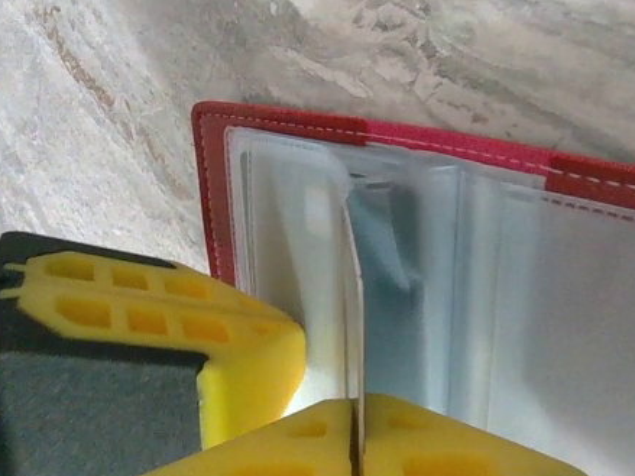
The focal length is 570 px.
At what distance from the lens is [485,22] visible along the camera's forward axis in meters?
0.094

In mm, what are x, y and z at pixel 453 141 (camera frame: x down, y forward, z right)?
(-18, 104, 26)

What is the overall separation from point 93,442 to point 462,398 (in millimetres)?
71

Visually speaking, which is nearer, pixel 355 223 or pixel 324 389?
pixel 355 223

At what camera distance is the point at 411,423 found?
8.0 cm

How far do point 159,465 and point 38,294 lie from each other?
0.129 feet

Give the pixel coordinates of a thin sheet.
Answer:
[352,295]

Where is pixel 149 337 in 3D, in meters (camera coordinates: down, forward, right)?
(0.019, 0.109, -0.031)

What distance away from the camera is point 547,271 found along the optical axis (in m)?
0.095

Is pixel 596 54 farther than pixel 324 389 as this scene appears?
No

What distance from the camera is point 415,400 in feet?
0.401

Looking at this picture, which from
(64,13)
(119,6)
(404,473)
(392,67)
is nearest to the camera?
(404,473)

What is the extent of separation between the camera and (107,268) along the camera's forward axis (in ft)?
0.430

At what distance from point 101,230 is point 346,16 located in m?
0.172

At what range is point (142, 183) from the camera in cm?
20.9

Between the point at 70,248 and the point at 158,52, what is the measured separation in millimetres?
73

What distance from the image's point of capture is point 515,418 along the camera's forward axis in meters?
0.108

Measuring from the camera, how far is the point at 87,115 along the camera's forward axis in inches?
8.99
